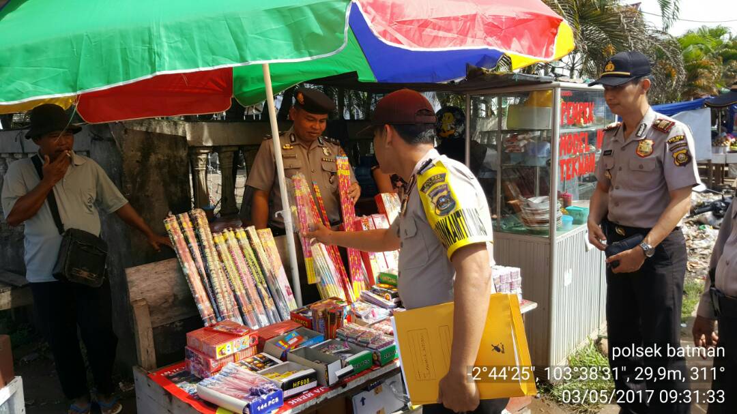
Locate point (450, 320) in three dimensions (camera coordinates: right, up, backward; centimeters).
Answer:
(28, -40, -172)

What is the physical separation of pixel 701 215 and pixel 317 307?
32.4 feet

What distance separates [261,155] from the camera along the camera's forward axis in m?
3.47

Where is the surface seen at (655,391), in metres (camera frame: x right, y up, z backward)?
(1.78, -1.14, -3.06)

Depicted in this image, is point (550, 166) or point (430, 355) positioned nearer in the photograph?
point (430, 355)

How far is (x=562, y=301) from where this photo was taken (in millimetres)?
4094

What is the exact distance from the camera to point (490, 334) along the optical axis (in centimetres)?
169

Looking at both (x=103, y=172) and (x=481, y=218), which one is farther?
(x=103, y=172)

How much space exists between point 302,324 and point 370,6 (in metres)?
1.64

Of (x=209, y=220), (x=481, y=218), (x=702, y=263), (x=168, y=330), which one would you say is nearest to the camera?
(x=481, y=218)

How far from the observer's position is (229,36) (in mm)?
1803

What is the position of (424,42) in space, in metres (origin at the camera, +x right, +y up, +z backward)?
(0.26, 0.77, -2.32)

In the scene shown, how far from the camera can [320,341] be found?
2.48m

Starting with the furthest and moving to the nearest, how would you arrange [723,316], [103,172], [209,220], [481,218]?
1. [209,220]
2. [103,172]
3. [723,316]
4. [481,218]

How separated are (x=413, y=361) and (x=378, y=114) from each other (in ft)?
3.05

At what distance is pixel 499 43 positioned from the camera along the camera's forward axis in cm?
268

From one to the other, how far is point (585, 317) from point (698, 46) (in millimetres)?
22481

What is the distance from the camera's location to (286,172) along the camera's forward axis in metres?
3.60

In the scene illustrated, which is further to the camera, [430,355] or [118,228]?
[118,228]

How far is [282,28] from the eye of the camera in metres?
1.85

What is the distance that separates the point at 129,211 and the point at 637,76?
3.32 meters

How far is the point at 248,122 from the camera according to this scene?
193 inches

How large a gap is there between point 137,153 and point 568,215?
3.55m
